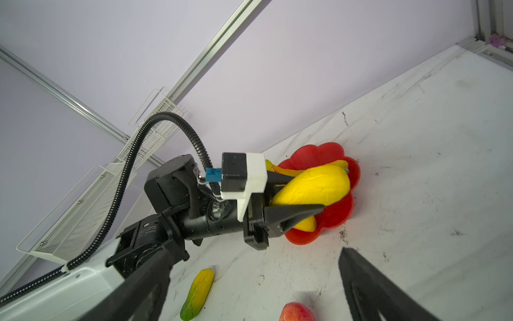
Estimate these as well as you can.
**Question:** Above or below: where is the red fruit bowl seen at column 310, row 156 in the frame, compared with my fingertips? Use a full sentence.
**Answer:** In the frame, the red fruit bowl seen at column 310, row 156 is above the fingertips.

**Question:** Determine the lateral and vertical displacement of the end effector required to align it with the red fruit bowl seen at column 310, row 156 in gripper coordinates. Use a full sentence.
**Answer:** In the tool frame, pointing the fingers straight at the red fruit bowl seen at column 310, row 156 calls for a shift of 6.5 inches right and 5.5 inches down.

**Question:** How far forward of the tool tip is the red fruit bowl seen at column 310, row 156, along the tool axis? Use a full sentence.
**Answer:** The fingertips would draw even with the red fruit bowl seen at column 310, row 156 after a forward move of 15.0 inches.

